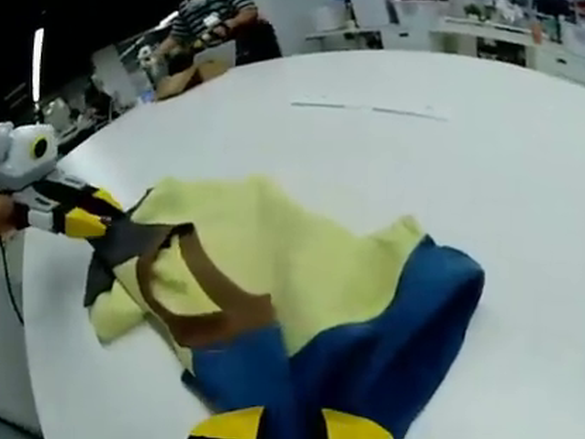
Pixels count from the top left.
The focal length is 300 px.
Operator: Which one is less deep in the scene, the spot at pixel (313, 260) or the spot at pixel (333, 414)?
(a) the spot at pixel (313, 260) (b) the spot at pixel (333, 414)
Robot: b
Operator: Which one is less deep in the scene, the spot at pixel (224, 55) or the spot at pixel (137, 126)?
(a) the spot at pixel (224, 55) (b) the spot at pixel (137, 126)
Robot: b
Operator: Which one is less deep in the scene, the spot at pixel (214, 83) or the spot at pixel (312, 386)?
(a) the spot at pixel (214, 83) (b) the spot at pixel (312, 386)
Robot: b
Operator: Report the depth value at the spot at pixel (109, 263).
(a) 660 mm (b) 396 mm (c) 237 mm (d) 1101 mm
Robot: c
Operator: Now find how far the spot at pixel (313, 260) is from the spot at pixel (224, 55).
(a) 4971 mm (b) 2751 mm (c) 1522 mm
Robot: c
